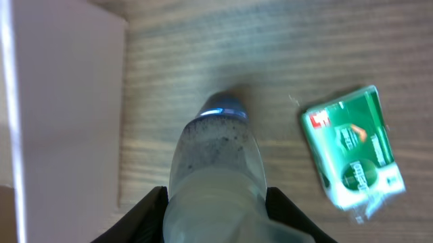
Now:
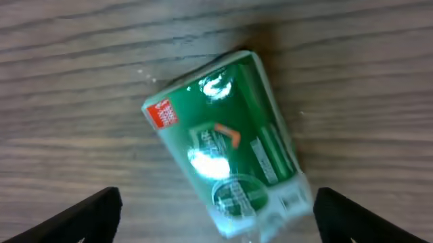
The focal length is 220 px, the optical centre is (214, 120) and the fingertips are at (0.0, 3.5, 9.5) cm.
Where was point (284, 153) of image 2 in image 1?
[389, 145]
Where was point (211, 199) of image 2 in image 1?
[340, 177]
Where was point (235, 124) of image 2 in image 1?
[363, 125]
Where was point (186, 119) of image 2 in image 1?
[334, 121]
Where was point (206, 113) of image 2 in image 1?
[347, 118]
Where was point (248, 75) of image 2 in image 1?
[372, 98]
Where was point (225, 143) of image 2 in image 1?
[356, 137]
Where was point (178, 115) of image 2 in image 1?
[330, 119]
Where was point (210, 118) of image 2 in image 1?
[349, 121]
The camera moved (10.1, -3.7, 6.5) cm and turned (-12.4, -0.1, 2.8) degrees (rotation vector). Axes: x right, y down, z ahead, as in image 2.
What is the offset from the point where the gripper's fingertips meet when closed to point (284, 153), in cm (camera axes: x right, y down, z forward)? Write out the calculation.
Match in image 1: (389, 145)
Lens distortion: small
With the camera's turn undone = (389, 145) rotated by (12.4, 0.1, -2.8) degrees = (390, 89)
Disparity in x = 390 - 284 = 106 px
Pixels from centre = 390 - 214 = 176 px
Depth = (focal length · move right - pixels from centre · move ahead) / disparity = (220 · 10.1 - 176 · 6.5) / 106 = (2222 - 1144) / 106 = 1078 / 106 = 10.2 cm
Right of the camera = (x - centre x) · depth / focal length = (284 - 214) · 10.2 / 220 = 3.2 cm
Down from the camera = (y - centre y) · depth / focal length = (153 - 120) · 10.2 / 220 = 1.5 cm
From the fingertips = (right, down, depth) - fingertips = (3.2, 1.5, 10.2) - (0.0, 3.5, 9.5) = (3.2, -2.0, 0.7) cm
Between the fingers? maybe
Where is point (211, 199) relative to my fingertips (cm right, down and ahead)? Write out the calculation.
Match in image 1: (340, 177)
Lens distortion: small
With the camera's turn undone = (340, 177) rotated by (12.4, 0.1, -2.8) degrees = (338, 122)
Disparity in x = 338 - 211 = 127 px
Pixels from centre = 338 - 214 = 124 px
Depth = (focal length · move right - pixels from centre · move ahead) / disparity = (220 · 10.1 - 124 · 6.5) / 127 = (2222 - 806) / 127 = 1416 / 127 = 11.1 cm
Right of the camera = (x - centre x) · depth / focal length = (211 - 214) · 11.1 / 220 = -0.2 cm
Down from the camera = (y - centre y) · depth / focal length = (199 - 120) · 11.1 / 220 = 4.0 cm
From the fingertips = (right, down, depth) - fingertips = (-0.2, 4.0, 11.1) - (0.0, 3.5, 9.5) = (-0.2, 0.5, 1.6) cm
Between the fingers? maybe
